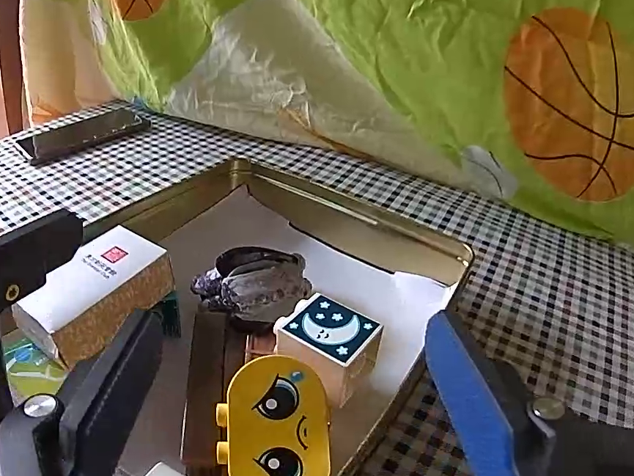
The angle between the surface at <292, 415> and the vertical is 61 degrees.
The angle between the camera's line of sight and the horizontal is 34 degrees.
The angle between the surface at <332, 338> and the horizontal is 2 degrees.
